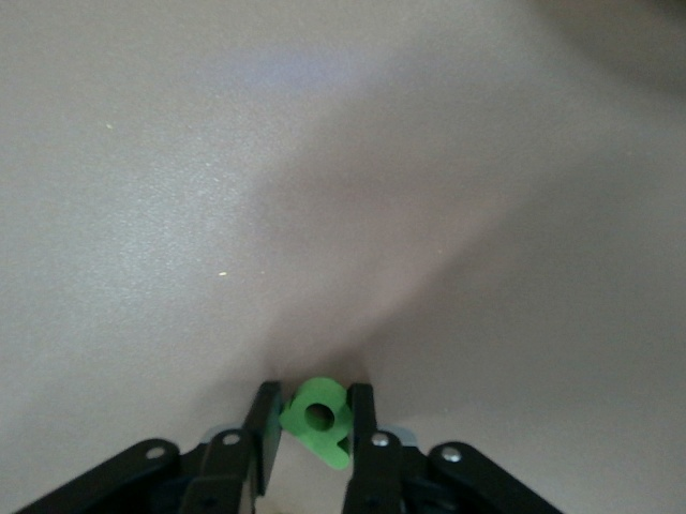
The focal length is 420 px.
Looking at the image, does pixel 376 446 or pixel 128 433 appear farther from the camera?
pixel 128 433

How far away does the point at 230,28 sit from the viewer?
0.137 m

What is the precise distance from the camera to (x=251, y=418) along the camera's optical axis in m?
0.133

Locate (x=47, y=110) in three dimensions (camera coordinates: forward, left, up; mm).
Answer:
(142, 103, 51)

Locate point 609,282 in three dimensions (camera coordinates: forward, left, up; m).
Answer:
(0.150, -0.096, -0.009)

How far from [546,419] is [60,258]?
19.4 centimetres

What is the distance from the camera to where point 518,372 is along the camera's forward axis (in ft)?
0.514

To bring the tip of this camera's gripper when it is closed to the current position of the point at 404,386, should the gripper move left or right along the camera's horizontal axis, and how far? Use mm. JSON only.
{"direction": "right", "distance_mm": 33}

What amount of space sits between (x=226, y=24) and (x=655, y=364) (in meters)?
0.197

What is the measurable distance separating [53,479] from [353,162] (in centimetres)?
17.5

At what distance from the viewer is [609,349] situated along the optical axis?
0.508 feet

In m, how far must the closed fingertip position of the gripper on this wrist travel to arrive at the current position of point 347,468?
0.027

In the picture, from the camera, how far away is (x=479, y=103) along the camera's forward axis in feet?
0.459

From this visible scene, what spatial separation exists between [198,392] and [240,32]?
0.131 m

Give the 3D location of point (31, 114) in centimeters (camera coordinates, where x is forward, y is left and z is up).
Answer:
(14.2, 10.9, 5.0)

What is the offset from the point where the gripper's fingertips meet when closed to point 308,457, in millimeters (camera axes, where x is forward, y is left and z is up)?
(1, 4, -20)

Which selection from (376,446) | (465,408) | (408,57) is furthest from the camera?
(465,408)

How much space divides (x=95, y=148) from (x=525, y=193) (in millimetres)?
152

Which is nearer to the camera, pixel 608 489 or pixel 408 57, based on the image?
pixel 408 57

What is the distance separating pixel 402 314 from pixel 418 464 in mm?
54

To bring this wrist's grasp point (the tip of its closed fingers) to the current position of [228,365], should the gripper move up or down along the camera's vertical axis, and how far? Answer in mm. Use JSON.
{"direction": "up", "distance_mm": 19}

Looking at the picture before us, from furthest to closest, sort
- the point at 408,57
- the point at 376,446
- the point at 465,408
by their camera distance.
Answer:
the point at 465,408
the point at 408,57
the point at 376,446

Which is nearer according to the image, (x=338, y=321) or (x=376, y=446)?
(x=376, y=446)

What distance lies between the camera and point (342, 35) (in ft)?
0.448

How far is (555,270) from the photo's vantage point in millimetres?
150

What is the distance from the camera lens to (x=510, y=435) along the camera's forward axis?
0.530 feet

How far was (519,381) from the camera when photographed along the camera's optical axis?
6.20 inches
